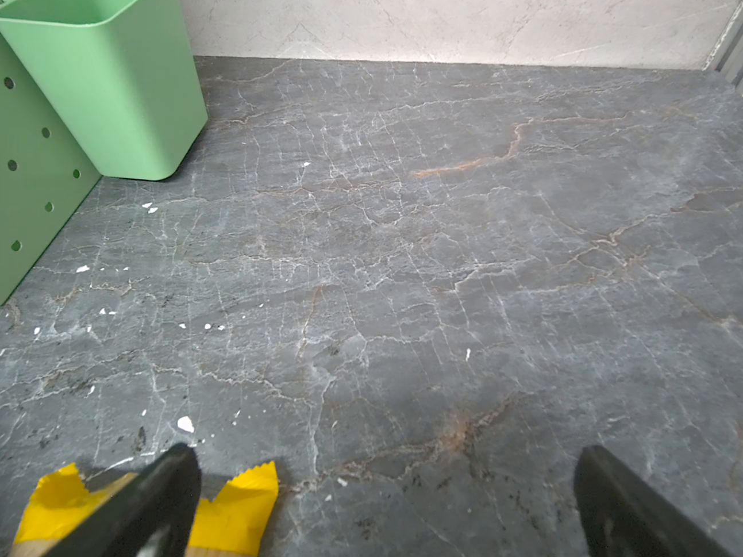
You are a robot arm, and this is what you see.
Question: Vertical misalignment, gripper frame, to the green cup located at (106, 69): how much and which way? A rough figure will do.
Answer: 7 cm up

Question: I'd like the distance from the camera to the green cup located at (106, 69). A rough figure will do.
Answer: 21 cm

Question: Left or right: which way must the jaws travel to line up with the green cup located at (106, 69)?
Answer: left

